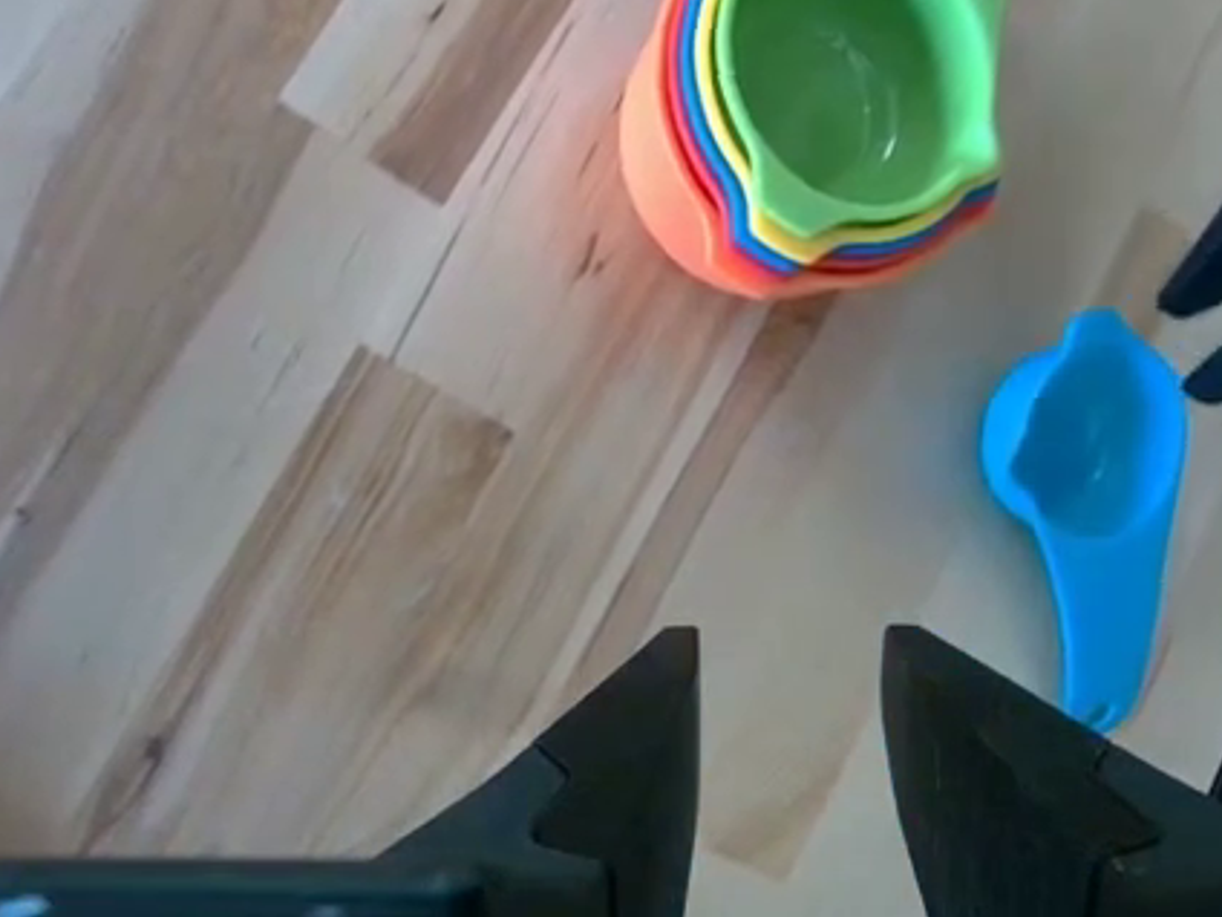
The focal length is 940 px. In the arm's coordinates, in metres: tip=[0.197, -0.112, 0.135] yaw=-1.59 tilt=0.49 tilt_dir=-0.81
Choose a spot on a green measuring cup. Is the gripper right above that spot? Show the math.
Green measuring cup: pixel (857, 59)
Where the gripper would land: (561, 574)
Offset right in the picture ≈ 0.063 m
Offset up in the picture ≈ 0.126 m
Picture right, in the arm's axes = (cos(yaw), sin(yaw)) = (cos(-1.59), sin(-1.59)) = (-0.019, -1.000)
Picture up, in the arm's axes = (-sin(yaw), cos(yaw)) = (1.000, -0.019)
Move = offset right × picture right + offset up × picture up = 0.063 × (-0.019, -1.000) + 0.126 × (1.000, -0.019) = (0.125, -0.065) m
Target = tip + move = (0.197, -0.112) + (0.125, -0.065) = (0.322, -0.177) m
Length of the move = √(0.125² + (-0.065)²) = 0.141 m
Lined up (within 0.02 m)? 0.141 ≥ 0.02, so no
